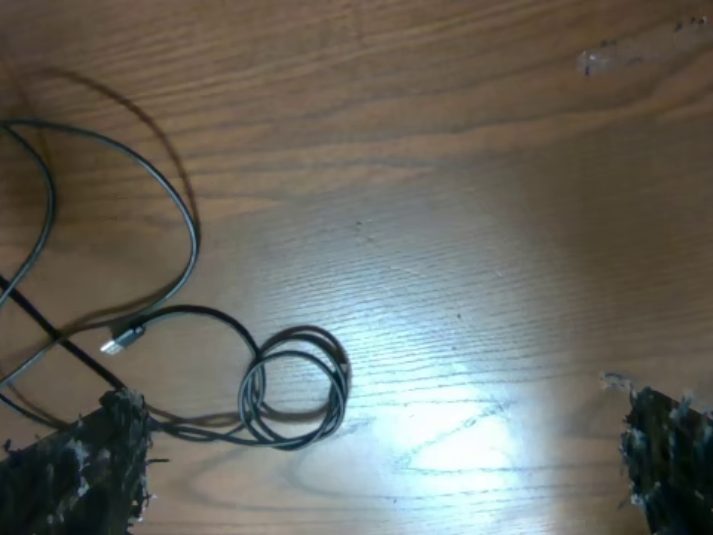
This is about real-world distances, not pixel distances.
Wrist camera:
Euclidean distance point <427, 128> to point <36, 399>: 38.4 cm
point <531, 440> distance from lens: 36.6 cm
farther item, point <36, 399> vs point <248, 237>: point <36, 399>
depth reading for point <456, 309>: 34.2 cm
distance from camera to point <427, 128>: 30.9 cm
